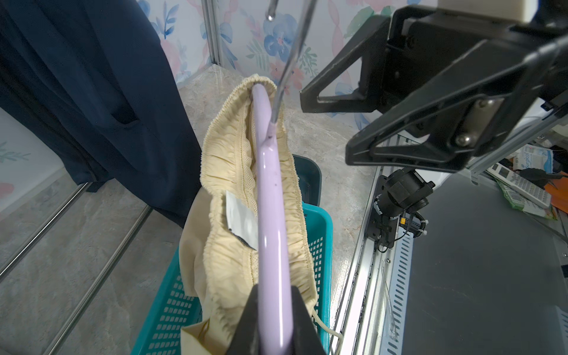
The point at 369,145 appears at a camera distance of 4.3 inches.
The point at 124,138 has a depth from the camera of 10.2 inches.
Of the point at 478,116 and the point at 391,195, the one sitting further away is the point at 391,195.
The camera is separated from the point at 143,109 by 8.6 inches.
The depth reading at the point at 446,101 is 3.8 inches.
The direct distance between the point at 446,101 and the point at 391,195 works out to 16.3 inches.
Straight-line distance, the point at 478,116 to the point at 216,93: 28.6 inches.
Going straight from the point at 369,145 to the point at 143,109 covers 9.2 inches.
